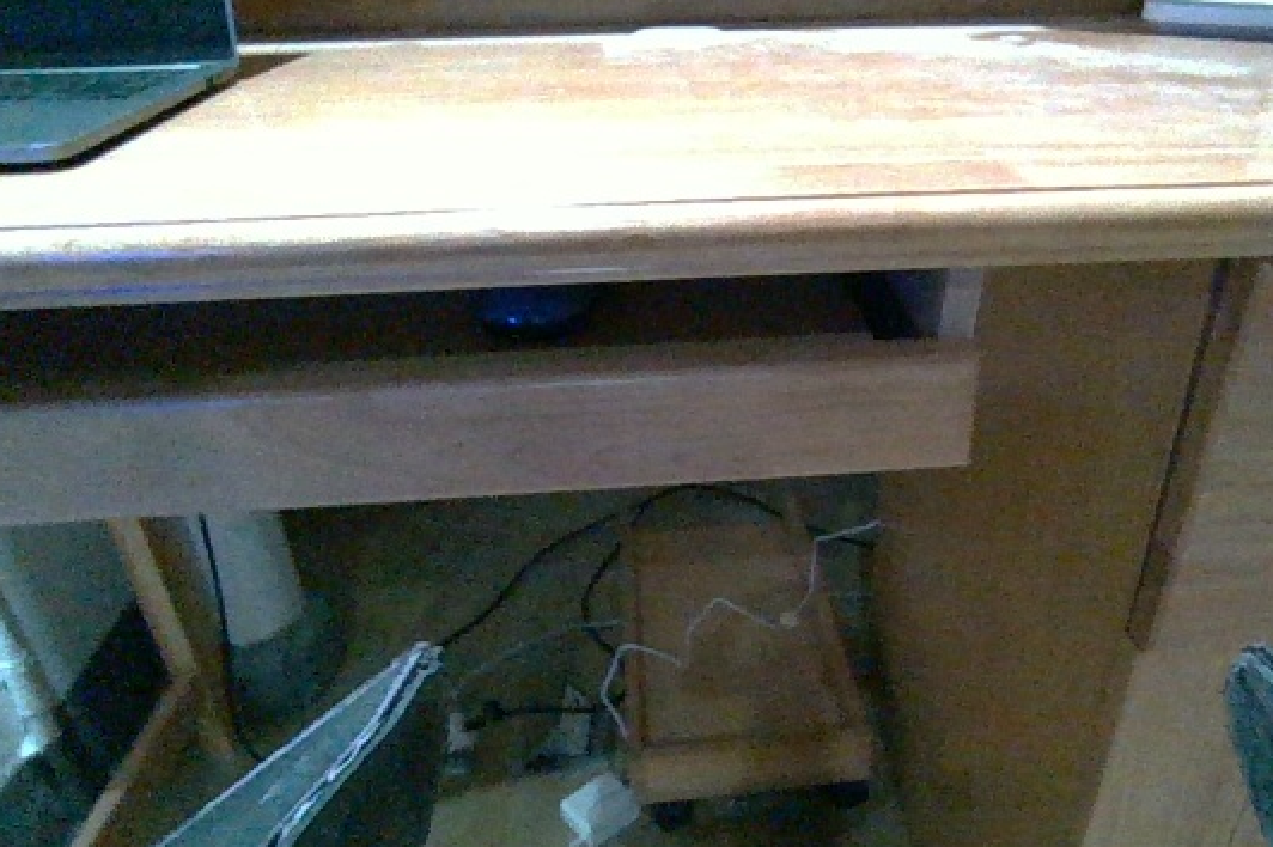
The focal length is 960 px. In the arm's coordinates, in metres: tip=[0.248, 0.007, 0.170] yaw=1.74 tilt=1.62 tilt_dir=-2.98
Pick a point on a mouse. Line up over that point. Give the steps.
Mouse: at (534, 314)
Where the gripper would land: (825, 835)
Offset right in the picture ≈ -0.089 m
Offset up in the picture ≈ 0.258 m
Picture right, in the arm's axes = (cos(yaw), sin(yaw)) = (cos(1.74), sin(1.74)) = (-0.168, 0.986)
Picture up, in the arm's axes = (-sin(yaw), cos(yaw)) = (-0.986, -0.168)
Move = offset right × picture right + offset up × picture up = -0.089 × (-0.168, 0.986) + 0.258 × (-0.986, -0.168) = (-0.239, -0.131) m
New position = tip + move = (0.248, 0.007) + (-0.239, -0.131) = (0.009, -0.124) m
Distance to move = √((-0.239)² + (-0.131)²) = 0.273 m
Already lined up (within 0.02 m)? 0.273 ≥ 0.02, so no
